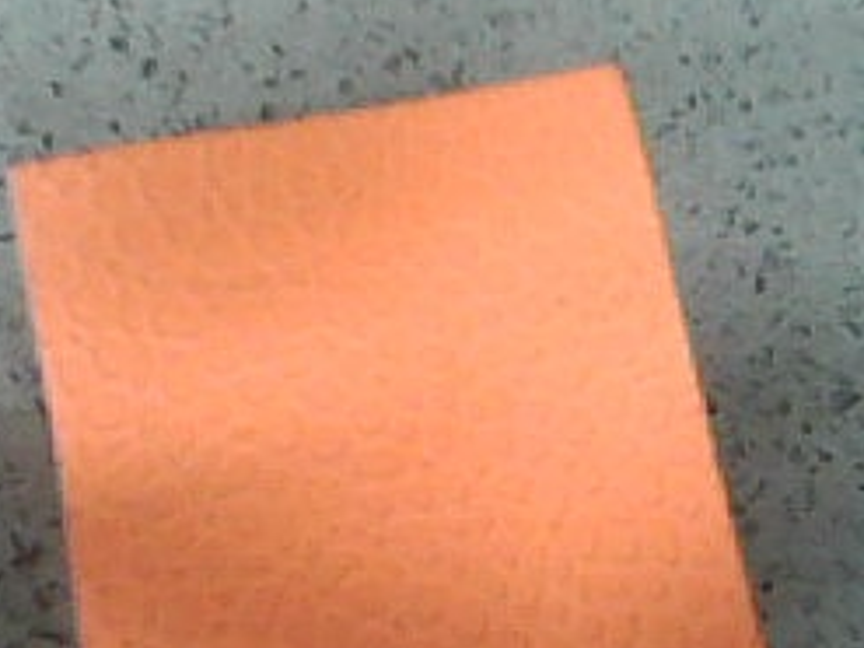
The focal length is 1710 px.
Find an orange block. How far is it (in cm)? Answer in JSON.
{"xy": [404, 523], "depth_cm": 14.7}
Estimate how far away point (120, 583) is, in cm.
14.3
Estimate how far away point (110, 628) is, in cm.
14.2
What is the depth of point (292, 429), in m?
0.149
